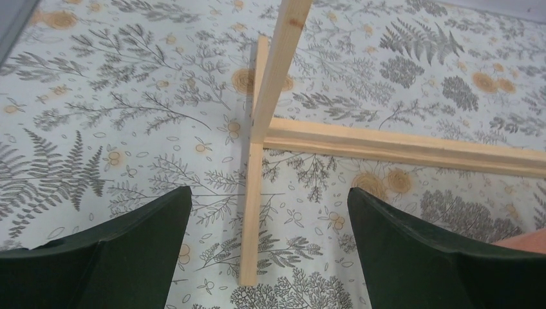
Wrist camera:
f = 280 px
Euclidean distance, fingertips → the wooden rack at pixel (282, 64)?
About 0.081 metres
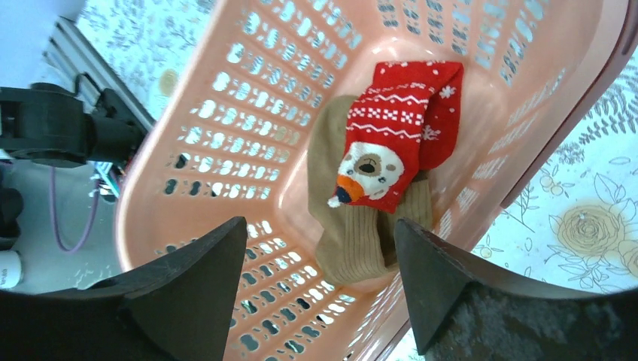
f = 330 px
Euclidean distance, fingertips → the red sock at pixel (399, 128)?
About 0.152 metres
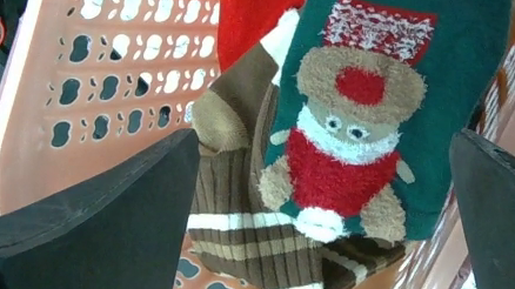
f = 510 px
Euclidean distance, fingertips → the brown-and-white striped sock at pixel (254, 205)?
About 0.090 metres
